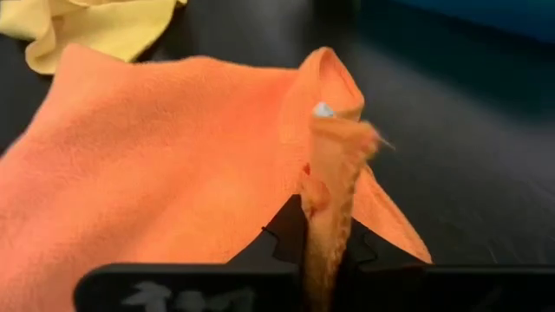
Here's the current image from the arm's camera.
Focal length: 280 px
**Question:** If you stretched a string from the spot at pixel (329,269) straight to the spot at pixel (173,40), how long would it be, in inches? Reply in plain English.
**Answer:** Looks like 11.9 inches.

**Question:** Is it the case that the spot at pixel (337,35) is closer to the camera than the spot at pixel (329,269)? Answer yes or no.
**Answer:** no

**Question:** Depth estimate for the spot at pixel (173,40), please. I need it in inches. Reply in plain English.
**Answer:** That's 11.8 inches.

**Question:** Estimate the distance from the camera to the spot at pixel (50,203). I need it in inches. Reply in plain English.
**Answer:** Depth: 4.6 inches.

